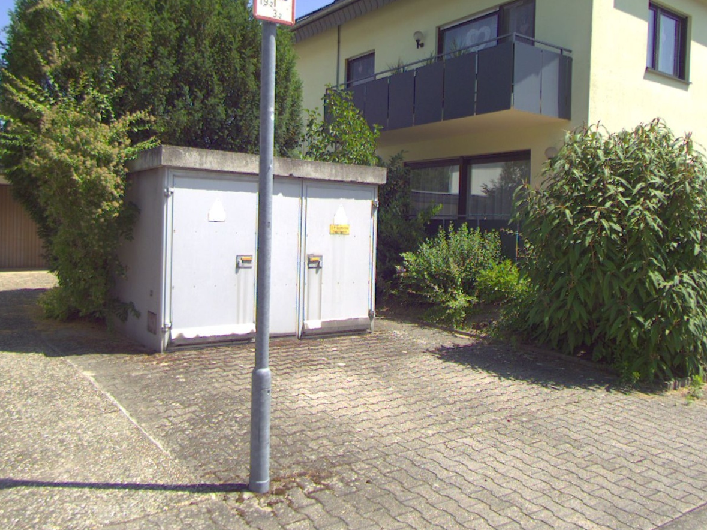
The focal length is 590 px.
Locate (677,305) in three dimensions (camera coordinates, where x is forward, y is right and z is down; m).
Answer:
(6.34, 3.20, 0.38)

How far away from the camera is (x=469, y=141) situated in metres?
12.3

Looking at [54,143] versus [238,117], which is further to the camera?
[238,117]

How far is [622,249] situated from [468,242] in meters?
2.95

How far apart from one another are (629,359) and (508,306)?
172 centimetres

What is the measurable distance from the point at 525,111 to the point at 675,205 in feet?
16.2

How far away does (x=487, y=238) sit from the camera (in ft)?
29.7

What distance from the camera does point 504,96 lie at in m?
9.56

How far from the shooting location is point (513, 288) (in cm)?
786

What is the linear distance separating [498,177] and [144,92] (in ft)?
24.9

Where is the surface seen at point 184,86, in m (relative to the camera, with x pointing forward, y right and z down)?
(7.55, -2.25, -2.28)

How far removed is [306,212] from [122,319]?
2560mm

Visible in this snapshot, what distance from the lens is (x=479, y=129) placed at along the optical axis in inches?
474

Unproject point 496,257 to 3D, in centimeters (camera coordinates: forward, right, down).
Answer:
(894, 206, -11)

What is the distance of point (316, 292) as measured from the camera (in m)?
7.22

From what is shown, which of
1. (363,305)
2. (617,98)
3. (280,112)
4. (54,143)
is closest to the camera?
(54,143)

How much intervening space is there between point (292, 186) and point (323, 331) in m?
1.74

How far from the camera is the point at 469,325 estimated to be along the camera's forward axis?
822cm

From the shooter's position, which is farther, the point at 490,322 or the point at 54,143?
the point at 490,322

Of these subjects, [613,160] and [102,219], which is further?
[613,160]

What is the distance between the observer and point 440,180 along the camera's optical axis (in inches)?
526

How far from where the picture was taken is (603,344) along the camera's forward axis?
6734 millimetres

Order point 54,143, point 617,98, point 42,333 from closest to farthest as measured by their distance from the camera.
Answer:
point 54,143 → point 42,333 → point 617,98
